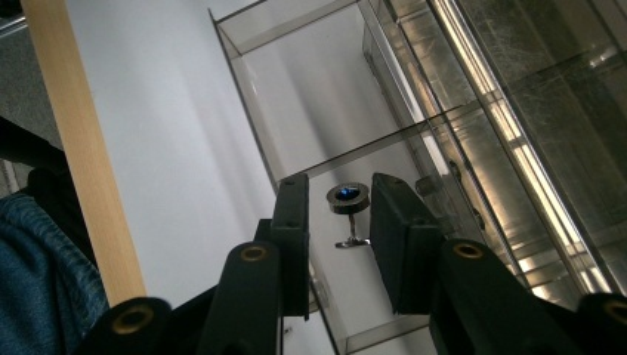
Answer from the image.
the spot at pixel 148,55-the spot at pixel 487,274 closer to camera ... spot at pixel 487,274
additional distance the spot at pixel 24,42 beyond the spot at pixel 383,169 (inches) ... 33
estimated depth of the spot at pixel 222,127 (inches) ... 9
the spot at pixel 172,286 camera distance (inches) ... 8
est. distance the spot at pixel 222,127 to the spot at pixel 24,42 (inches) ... 50
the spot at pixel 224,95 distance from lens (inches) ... 9
